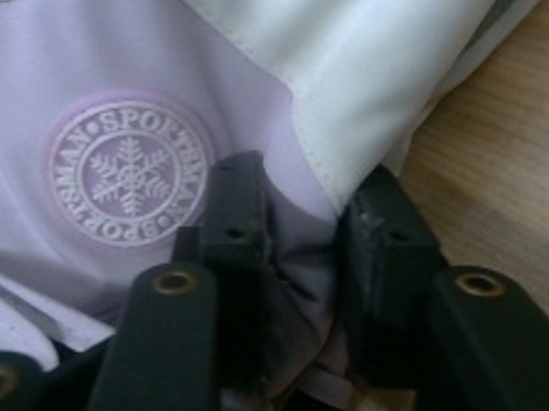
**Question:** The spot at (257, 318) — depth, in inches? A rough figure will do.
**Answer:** About 3 inches

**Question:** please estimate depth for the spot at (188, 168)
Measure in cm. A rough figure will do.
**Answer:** About 9 centimeters

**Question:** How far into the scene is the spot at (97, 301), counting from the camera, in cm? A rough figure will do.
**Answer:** About 9 centimeters

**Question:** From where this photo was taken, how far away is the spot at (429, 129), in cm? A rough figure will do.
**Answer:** About 13 centimeters

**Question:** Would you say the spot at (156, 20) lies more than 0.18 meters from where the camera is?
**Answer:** No

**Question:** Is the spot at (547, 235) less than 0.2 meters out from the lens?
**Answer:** Yes

